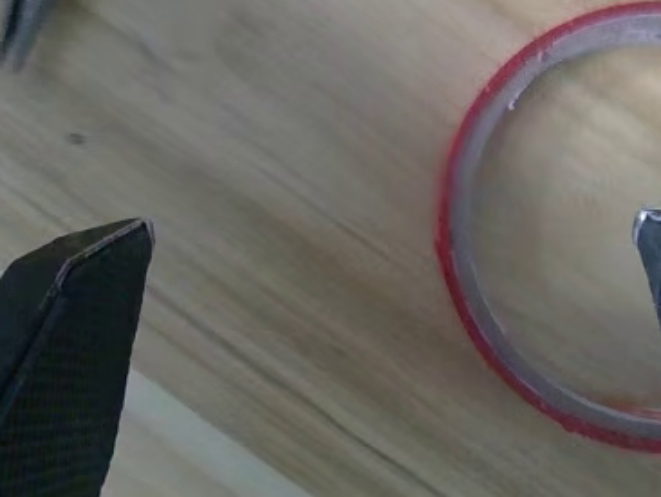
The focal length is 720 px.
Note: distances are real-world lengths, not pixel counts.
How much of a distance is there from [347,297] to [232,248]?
0.025 m

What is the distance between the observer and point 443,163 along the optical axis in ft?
0.456

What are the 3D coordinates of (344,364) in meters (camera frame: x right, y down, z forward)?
(0.003, 0.023, 0.145)

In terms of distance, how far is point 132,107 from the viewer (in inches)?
5.65

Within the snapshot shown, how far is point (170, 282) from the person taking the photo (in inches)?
5.74

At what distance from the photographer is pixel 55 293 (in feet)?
0.235

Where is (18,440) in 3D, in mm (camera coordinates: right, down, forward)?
(-28, 17, 63)

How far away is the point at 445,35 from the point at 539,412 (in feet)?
0.252

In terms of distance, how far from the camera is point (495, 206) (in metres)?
0.138

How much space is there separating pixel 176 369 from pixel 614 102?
0.103m

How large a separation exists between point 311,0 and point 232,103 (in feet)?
0.086

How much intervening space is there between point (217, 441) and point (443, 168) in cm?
7.2

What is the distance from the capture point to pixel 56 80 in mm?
144

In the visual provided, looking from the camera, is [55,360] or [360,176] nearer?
[55,360]

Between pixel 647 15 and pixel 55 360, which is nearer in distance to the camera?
pixel 55 360

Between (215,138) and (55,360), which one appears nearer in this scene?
(55,360)

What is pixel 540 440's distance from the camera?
0.468 feet

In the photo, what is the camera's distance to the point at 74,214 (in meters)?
0.147

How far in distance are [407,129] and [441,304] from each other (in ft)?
0.116

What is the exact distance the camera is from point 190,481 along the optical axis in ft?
0.493

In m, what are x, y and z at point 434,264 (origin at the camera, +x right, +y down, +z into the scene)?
(0.021, 0.003, 0.141)
